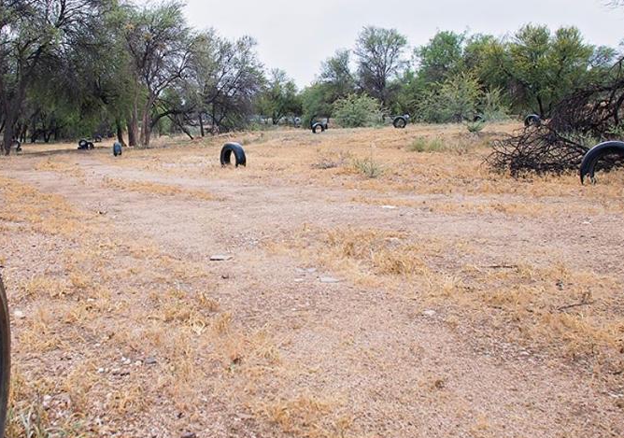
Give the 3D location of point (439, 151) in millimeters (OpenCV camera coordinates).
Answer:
(3524, -2011, 14471)

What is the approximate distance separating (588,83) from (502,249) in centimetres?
932

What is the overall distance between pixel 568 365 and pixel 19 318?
9.83 ft

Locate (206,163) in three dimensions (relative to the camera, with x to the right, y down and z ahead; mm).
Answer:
(-3222, -1692, 14308)

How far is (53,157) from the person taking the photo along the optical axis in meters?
19.3

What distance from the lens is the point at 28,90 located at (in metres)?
23.7

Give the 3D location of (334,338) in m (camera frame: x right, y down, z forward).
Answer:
(0.10, 0.65, 2.88)

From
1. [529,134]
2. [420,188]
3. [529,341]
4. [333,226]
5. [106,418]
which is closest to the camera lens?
[106,418]

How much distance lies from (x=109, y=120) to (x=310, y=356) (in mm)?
31865

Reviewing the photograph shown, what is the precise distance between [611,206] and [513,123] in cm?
2064

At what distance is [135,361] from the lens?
8.25ft

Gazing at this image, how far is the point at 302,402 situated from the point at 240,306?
3.71 feet

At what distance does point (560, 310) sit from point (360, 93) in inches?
2198

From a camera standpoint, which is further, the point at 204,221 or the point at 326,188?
the point at 326,188

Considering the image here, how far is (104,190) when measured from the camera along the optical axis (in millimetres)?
8591

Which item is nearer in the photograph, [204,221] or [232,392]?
[232,392]

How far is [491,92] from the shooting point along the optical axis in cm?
3228

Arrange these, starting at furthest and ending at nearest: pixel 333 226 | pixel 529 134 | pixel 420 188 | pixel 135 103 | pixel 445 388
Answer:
pixel 135 103
pixel 529 134
pixel 420 188
pixel 333 226
pixel 445 388

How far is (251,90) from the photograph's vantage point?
42189 mm

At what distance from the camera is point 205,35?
30.2 m

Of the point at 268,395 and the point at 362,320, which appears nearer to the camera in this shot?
the point at 268,395

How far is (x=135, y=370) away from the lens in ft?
8.01

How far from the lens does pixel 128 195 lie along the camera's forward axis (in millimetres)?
7992
